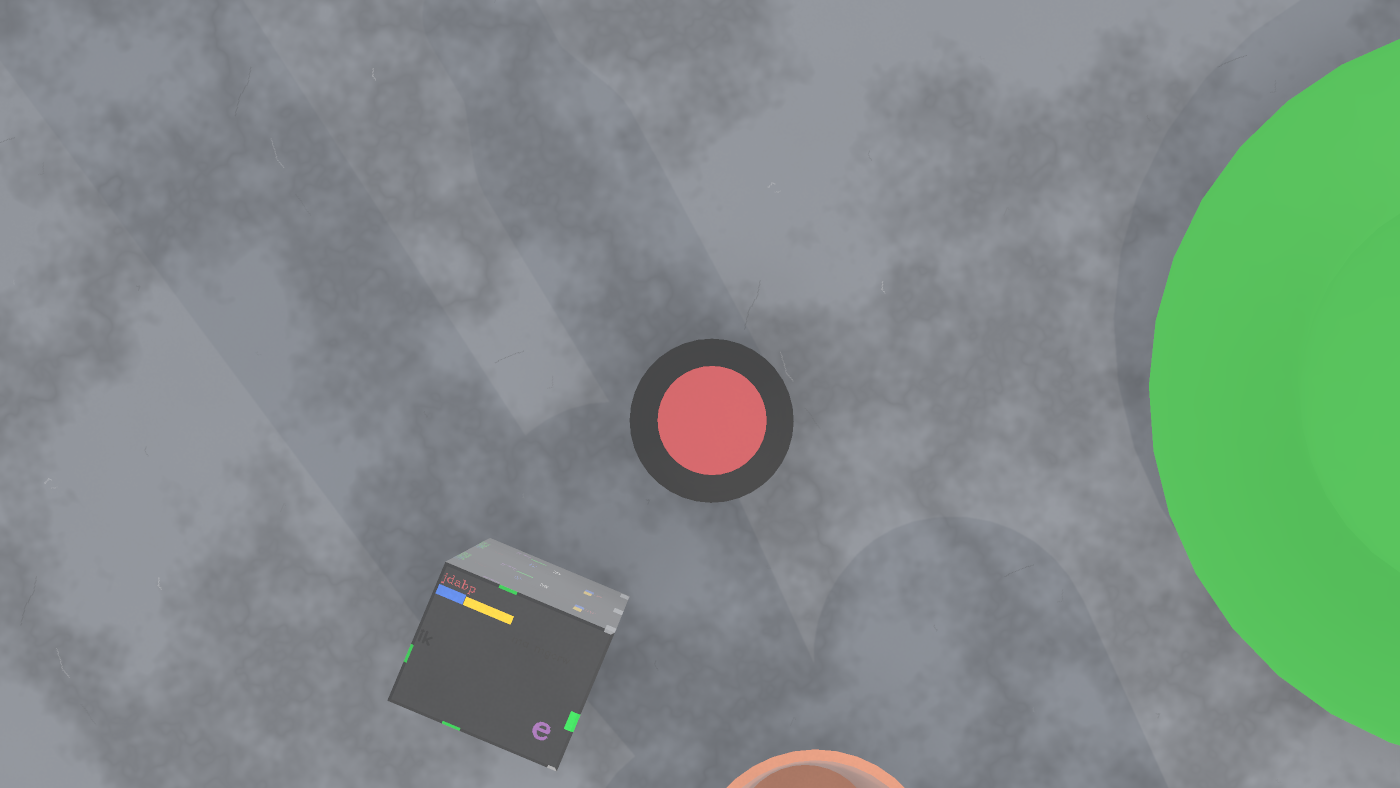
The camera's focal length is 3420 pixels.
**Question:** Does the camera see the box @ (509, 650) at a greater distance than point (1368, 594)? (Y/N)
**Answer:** N

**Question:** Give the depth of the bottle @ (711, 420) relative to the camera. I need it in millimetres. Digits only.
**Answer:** 942

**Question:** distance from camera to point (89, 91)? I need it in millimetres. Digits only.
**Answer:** 1048

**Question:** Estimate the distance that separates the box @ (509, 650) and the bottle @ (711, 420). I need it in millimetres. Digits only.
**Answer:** 111

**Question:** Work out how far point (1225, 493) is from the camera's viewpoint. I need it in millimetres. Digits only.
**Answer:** 1033

